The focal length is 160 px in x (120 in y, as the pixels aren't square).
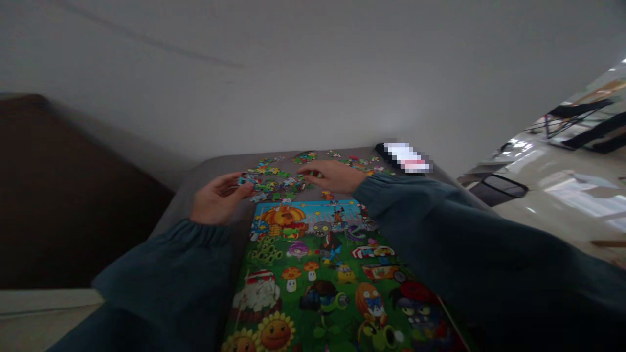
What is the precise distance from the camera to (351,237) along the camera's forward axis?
29.0cm

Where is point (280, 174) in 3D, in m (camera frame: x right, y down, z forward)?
(-0.101, -0.008, 0.424)

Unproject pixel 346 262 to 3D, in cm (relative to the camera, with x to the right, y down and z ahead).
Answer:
(4.7, 18.8, 25.7)

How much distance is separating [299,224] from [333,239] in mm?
74

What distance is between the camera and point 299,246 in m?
0.274

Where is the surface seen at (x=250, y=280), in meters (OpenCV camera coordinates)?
(-0.099, 0.205, 0.232)

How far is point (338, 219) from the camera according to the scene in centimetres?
32.3

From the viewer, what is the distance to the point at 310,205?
13.74 inches

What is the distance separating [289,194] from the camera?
374 mm

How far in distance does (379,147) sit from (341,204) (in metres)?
0.323

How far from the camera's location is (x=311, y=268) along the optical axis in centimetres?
24.7

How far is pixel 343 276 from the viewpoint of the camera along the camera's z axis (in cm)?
24.1

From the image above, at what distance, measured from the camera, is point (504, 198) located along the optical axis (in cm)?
107.9

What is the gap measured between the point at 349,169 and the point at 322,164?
0.049m

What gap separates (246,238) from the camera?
0.280 meters

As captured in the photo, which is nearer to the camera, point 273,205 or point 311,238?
point 311,238

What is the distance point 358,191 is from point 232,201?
0.648ft

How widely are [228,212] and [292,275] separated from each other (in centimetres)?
16.1

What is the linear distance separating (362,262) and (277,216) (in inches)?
7.36
